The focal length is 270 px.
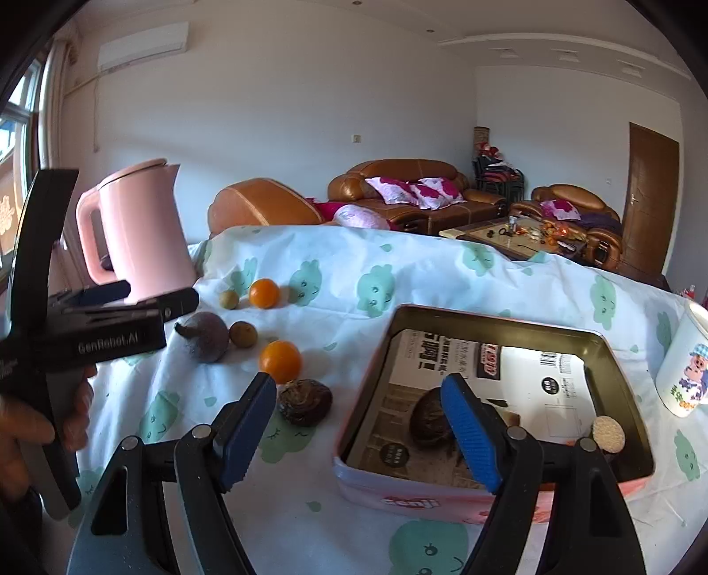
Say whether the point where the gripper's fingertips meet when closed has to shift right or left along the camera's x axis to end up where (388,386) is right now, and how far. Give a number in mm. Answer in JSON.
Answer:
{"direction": "right", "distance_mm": 24}

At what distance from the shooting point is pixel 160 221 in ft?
0.99

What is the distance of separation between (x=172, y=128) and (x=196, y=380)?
92.92 inches

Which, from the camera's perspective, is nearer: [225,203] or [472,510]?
[472,510]

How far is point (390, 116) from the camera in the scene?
2.63 m

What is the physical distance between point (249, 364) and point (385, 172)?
109.57 inches

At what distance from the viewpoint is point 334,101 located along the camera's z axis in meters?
2.19

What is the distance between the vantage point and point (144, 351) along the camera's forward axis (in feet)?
0.38

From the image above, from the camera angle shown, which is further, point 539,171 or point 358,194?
point 539,171

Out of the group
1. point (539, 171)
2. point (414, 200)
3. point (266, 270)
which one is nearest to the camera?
point (266, 270)

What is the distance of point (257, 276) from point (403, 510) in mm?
322

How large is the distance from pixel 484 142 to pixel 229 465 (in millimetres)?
4732

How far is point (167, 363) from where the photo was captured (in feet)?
0.73

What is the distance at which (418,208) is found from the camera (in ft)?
7.54

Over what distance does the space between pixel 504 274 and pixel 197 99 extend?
8.274ft

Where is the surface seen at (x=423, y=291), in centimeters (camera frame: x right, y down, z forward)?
(7.3, -1.5, 29.4)

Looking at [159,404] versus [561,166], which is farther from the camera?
[561,166]

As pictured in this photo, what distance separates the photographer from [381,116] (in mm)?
2573

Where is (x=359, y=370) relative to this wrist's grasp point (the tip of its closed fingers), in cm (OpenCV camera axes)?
(0.1, 1.8, 9.5)

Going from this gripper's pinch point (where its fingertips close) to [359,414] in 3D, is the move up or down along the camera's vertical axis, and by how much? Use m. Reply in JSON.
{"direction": "down", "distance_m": 0.030}

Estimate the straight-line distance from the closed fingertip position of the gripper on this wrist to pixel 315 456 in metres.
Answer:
0.07

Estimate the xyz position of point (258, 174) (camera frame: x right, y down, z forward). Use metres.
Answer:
(-0.883, -1.169, 2.120)

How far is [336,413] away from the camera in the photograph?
187 millimetres

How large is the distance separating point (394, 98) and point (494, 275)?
11.038 feet

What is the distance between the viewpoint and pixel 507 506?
0.142 feet

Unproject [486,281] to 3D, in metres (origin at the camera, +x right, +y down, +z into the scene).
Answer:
(0.139, -0.026, 0.269)

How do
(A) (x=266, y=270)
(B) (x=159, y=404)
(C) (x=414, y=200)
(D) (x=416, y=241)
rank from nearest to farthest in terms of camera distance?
(B) (x=159, y=404), (D) (x=416, y=241), (A) (x=266, y=270), (C) (x=414, y=200)
